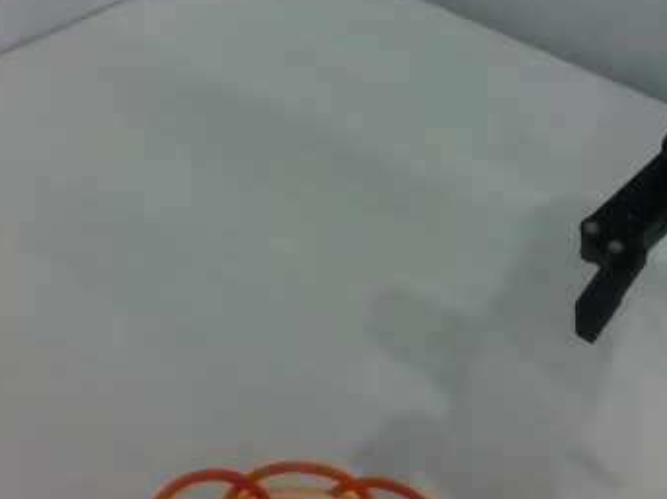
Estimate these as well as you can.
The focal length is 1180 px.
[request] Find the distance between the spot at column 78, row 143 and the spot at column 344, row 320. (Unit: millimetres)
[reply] 169 millimetres
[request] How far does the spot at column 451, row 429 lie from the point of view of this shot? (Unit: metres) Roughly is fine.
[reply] 0.50 metres
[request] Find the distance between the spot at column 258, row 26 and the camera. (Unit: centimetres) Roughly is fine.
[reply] 78 centimetres
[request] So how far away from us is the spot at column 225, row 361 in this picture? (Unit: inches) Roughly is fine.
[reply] 19 inches
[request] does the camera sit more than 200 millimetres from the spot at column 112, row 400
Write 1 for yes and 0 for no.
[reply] 1
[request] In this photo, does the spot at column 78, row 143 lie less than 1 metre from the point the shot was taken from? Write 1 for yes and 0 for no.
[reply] 1
